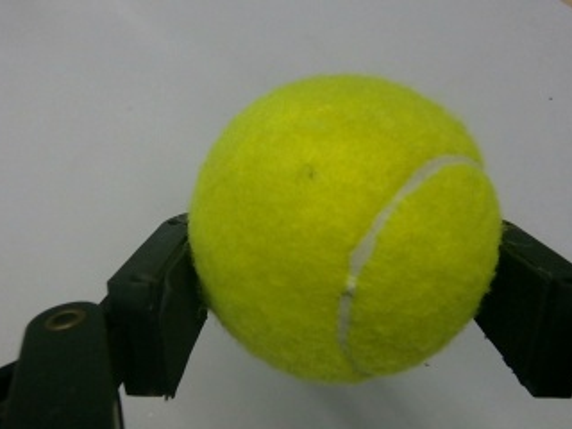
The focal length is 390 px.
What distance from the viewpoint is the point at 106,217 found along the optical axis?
0.610 feet

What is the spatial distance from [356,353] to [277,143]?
3.2cm

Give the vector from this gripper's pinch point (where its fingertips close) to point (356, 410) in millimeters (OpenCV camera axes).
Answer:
(16, 74, 47)

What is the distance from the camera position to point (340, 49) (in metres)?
0.219

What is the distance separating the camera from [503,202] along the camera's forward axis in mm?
189

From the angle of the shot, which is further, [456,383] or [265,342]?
[456,383]

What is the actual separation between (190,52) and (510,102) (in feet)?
0.588

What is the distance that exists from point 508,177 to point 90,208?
0.207 meters

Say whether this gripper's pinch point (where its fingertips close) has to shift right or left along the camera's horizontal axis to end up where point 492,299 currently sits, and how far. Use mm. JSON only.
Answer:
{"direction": "right", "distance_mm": 31}

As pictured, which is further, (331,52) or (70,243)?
(331,52)

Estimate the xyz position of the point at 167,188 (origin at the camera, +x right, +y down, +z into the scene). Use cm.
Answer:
(-5.7, -1.3, 19.1)

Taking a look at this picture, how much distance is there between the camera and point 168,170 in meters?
0.194

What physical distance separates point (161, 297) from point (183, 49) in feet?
0.619

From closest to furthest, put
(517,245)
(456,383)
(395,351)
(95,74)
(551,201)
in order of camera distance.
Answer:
(395,351) → (517,245) → (456,383) → (551,201) → (95,74)

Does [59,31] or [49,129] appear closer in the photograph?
[49,129]

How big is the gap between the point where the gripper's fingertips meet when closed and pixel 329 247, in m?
0.062

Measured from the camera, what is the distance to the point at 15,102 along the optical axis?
0.676 ft

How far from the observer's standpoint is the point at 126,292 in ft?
0.212

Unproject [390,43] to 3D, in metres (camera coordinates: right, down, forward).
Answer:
(0.060, -0.098, 0.220)

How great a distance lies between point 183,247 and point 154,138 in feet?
0.447

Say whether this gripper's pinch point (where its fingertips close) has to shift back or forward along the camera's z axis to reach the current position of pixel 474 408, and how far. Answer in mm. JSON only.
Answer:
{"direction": "forward", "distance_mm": 47}

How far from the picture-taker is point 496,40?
22.2 cm

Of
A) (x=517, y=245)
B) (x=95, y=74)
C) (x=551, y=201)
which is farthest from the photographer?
(x=95, y=74)

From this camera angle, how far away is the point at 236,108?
0.206 meters

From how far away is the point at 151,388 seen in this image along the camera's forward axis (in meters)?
0.069

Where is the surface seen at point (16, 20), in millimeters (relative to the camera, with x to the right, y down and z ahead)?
(-152, -110, 224)

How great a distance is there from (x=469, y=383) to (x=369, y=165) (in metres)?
0.153
